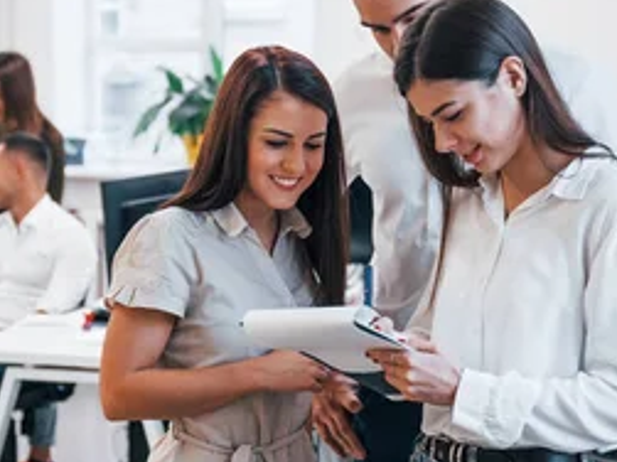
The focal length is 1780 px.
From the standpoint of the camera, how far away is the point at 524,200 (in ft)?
7.12

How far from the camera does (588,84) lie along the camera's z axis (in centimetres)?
246

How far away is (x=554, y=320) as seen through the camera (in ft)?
6.90

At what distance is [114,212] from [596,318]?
322 cm

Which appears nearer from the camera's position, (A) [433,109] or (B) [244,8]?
(A) [433,109]

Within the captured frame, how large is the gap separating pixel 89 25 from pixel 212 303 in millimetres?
7533

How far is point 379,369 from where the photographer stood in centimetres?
225

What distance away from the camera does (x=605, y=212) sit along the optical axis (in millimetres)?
2094

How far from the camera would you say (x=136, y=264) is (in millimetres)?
2427

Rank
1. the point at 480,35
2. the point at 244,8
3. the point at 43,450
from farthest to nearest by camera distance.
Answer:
the point at 244,8 > the point at 43,450 > the point at 480,35

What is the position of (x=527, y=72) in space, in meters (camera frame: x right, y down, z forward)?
(0.26, -0.19, 2.14)

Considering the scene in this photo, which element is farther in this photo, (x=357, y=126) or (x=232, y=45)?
(x=232, y=45)

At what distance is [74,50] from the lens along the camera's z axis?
31.9 feet

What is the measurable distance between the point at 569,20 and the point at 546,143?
21.1ft

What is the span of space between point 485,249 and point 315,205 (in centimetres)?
41

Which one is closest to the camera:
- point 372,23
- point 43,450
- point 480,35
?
point 480,35

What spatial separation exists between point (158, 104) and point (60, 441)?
2365 millimetres

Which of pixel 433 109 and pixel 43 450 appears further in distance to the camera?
pixel 43 450

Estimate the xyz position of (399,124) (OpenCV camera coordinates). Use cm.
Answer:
(14, -16, 271)

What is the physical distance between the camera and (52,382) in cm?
535

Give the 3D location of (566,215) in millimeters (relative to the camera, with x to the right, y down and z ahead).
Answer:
(302, -18, 2119)

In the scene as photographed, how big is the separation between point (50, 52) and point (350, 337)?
750 cm

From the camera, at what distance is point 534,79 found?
7.04ft
